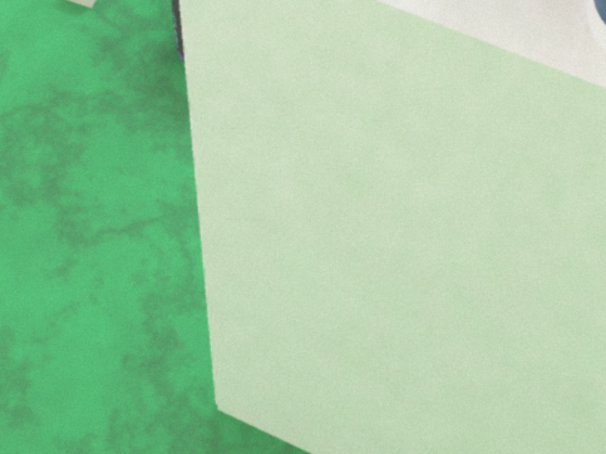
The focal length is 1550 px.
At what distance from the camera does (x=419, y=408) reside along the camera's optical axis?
108.1 cm

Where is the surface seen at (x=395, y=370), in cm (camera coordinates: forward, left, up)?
(105.1, -6.3, -9.7)

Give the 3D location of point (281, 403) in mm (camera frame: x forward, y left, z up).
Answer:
(1191, 16, -136)

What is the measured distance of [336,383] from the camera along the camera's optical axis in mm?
1112

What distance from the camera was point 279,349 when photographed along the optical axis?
1112 millimetres

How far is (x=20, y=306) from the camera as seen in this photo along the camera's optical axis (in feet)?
4.300

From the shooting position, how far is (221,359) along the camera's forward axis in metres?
1.177

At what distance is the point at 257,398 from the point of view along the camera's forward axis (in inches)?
47.44

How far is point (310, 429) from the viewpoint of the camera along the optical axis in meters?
1.206

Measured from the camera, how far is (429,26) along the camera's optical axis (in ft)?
2.409

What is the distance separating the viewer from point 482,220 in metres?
0.849
